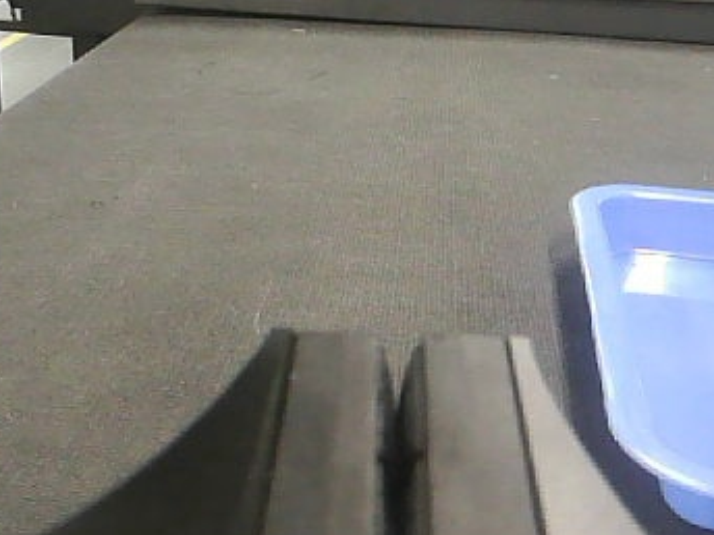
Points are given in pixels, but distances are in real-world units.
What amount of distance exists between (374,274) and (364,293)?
0.79 inches

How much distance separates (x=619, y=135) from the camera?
0.727m

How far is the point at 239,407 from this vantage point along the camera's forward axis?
9.8 centimetres

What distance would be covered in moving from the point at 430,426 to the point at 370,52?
84.2 cm

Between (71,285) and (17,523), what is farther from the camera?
(71,285)

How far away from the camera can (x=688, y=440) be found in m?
0.392

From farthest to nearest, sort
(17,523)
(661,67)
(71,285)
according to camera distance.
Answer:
(661,67), (71,285), (17,523)

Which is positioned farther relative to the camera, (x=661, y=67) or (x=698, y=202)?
(x=661, y=67)

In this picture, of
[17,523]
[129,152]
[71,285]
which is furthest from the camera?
[129,152]

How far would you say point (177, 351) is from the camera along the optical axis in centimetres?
43.6

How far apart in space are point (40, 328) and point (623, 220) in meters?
0.299

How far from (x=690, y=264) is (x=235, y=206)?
252 millimetres

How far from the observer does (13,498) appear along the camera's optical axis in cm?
35.0

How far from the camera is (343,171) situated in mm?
647

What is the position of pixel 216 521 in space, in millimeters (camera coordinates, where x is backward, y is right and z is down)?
(-79, -10, 19)

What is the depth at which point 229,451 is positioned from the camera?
9.0cm

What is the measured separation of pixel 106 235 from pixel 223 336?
0.128 meters

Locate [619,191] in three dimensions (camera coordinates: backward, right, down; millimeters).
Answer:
(-545, 140, -41)

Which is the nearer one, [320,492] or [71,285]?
[320,492]

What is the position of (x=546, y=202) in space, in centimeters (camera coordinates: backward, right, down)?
(-61.3, 11.4, -3.9)

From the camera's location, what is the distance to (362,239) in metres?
0.554

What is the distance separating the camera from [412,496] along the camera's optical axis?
88 mm

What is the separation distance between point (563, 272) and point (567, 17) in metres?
0.541
